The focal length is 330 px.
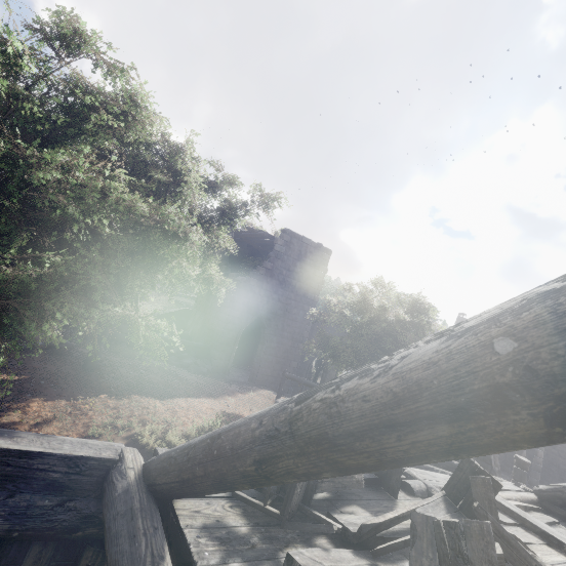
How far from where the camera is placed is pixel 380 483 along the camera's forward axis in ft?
17.2

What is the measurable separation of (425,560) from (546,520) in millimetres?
6107

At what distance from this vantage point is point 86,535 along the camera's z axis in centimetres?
323

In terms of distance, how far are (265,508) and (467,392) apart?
299 centimetres

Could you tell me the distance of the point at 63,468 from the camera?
3127 millimetres

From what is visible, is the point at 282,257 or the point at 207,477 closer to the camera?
the point at 207,477

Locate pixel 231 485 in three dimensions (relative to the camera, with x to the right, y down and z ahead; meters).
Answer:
(-0.32, 1.24, 2.01)

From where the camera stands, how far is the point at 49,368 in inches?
390

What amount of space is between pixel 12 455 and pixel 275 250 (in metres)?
17.7

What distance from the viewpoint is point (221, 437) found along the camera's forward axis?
2.13m

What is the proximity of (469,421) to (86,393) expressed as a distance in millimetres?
10619

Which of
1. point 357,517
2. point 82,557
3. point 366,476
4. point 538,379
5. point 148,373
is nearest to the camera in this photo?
point 538,379

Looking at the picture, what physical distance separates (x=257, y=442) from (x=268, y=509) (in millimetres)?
1959

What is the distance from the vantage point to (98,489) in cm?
328

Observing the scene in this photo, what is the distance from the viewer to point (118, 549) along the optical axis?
236cm

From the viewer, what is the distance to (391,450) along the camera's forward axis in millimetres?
1160

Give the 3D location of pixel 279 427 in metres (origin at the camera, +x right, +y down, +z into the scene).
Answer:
(-0.02, 0.71, 1.62)

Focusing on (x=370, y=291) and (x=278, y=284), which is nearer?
(x=370, y=291)

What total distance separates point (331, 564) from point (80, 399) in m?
8.62

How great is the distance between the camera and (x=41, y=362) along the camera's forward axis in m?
10.0

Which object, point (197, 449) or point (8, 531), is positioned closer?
point (197, 449)

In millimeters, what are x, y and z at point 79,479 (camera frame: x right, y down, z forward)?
(-1971, 1907, 3194)

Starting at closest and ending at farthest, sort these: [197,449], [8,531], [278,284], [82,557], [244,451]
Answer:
[244,451] → [197,449] → [8,531] → [82,557] → [278,284]
